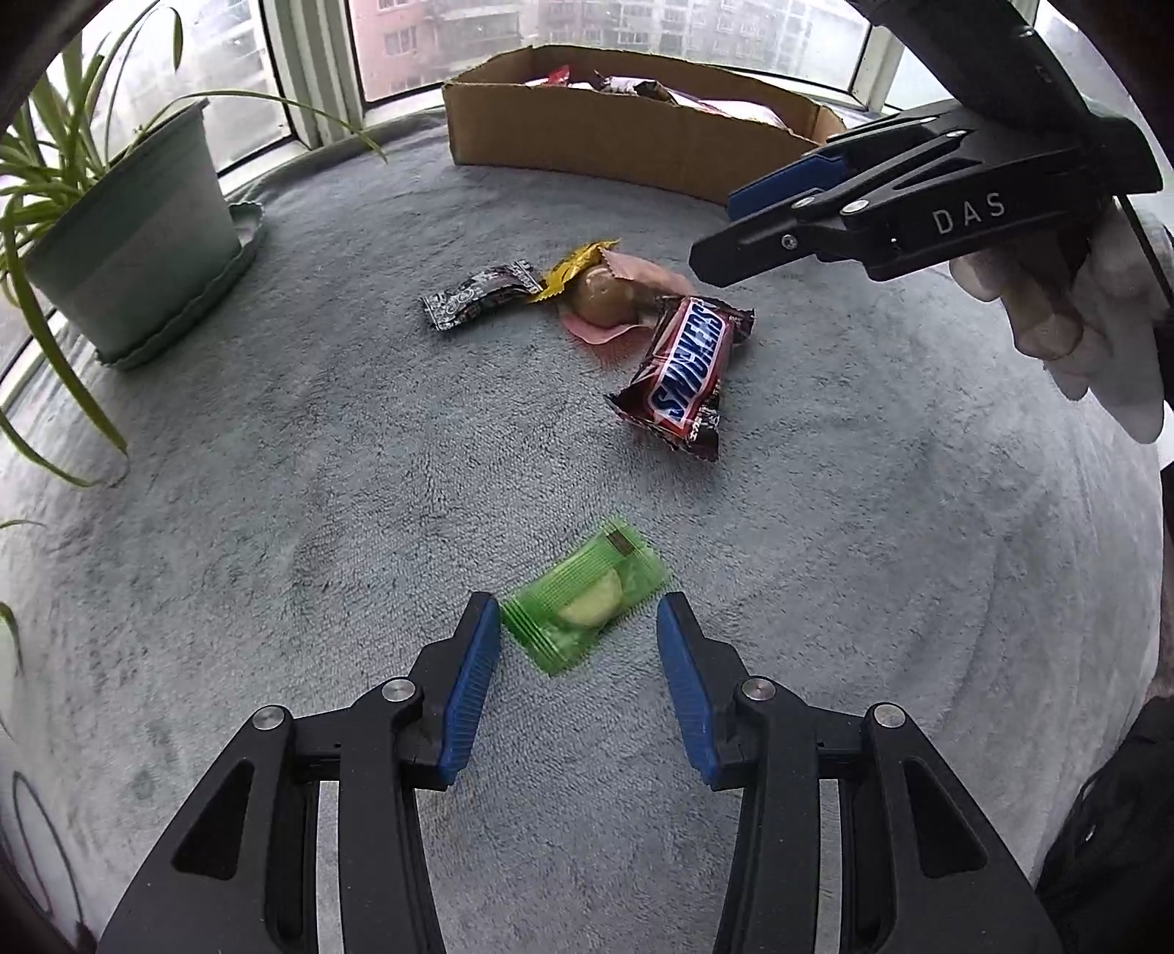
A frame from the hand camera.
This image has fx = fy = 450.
**Is the green candy packet too wide to grasp if the fingers open to 0.44 in? Return a boolean.**
True

**Would getting the green candy packet to the cardboard box at (x=637, y=140) involve moving it closer to the camera or farther from the camera?**
Farther.

**In this photo, which way must the green candy packet travel vertically to reach the cardboard box at (x=637, y=140): up or down?**
Up.

